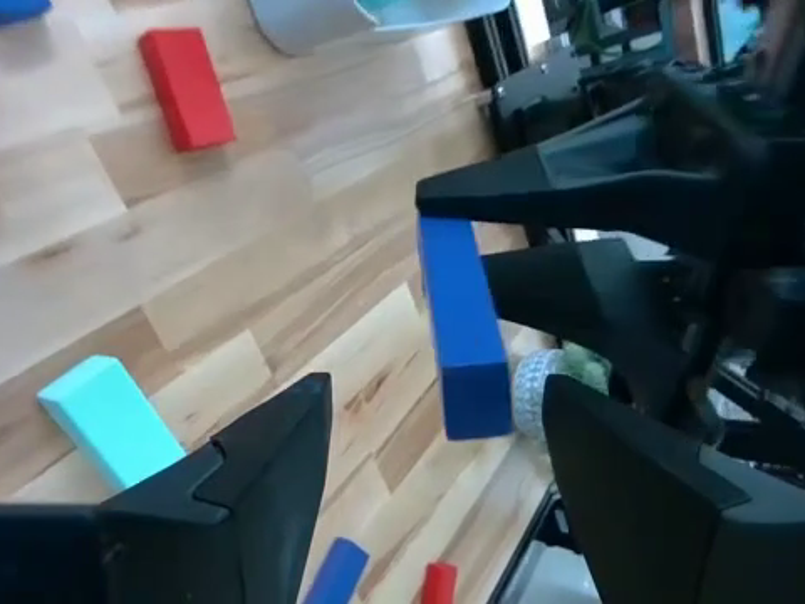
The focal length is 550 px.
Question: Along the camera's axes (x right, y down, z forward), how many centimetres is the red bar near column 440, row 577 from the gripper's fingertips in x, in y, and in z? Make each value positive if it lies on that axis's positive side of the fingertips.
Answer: (2.5, 20.5, 33.9)

